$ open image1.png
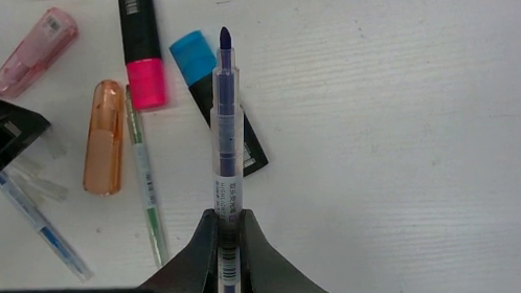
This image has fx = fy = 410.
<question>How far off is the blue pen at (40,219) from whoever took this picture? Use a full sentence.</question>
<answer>In this image, the depth of the blue pen at (40,219) is roughly 32.6 cm.</answer>
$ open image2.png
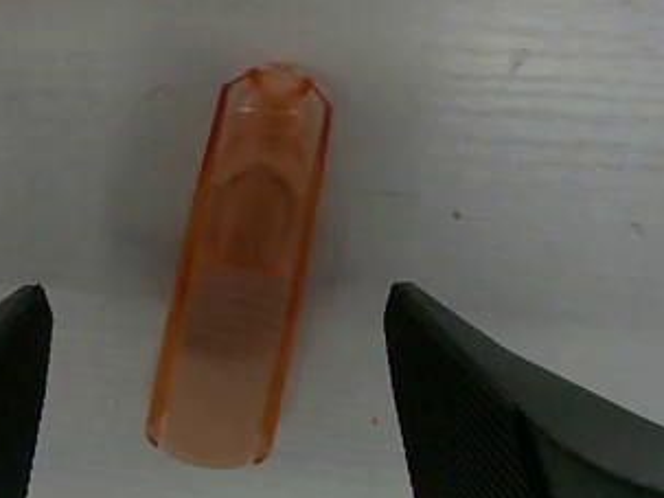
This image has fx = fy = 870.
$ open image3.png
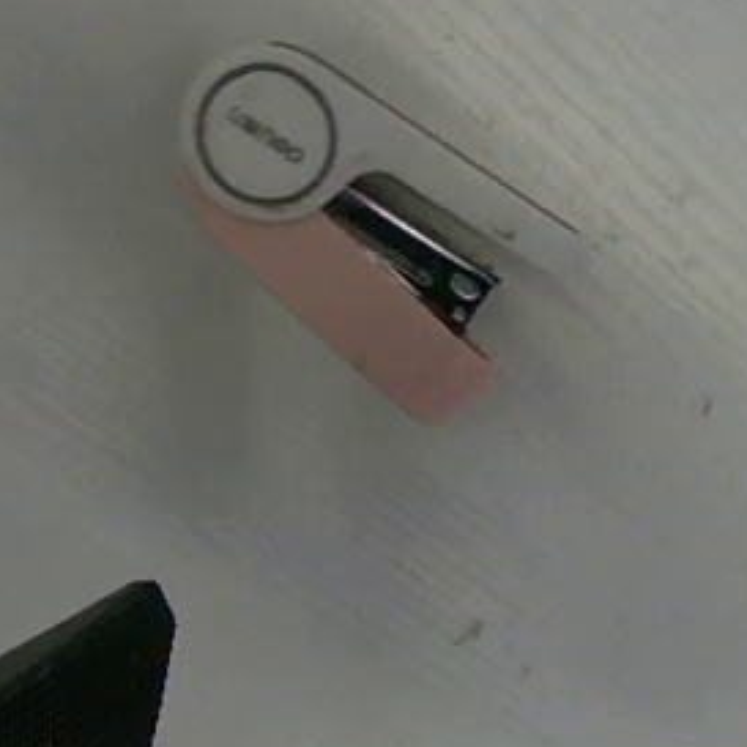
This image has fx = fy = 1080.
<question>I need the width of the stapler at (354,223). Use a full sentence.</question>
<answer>To grasp the stapler at (354,223), the gripper must open about 3.5 cm.</answer>
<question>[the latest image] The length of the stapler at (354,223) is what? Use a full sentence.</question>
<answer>The true length of the stapler at (354,223), not its pixel size, is 5.5 cm.</answer>
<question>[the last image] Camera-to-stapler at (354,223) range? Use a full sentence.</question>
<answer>The stapler at (354,223) is at a depth of 17.2 cm.</answer>
